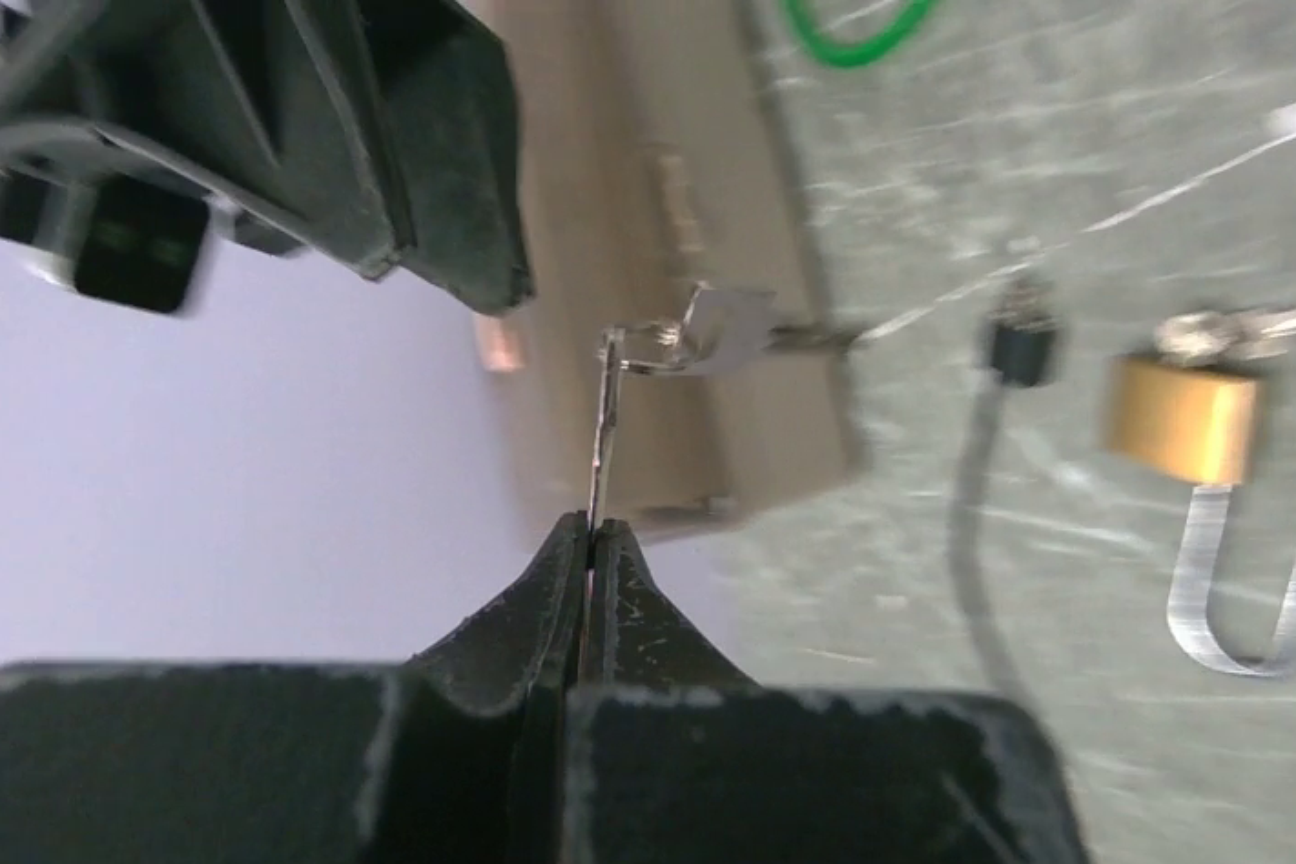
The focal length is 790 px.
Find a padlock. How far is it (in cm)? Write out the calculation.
Location: (1180, 409)
Edges: (1171, 474), (1190, 366)
Size in the image = √((1190 − 1171)² + (474 − 366)²) = 110 px
Actual size ≈ 4.6 cm
Distance = focal length × actual size ÷ size in the image = 790 × 4.6 ÷ 110 = 33.0 cm
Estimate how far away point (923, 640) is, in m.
0.521
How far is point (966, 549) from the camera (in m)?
0.470
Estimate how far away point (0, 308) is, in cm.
63.3
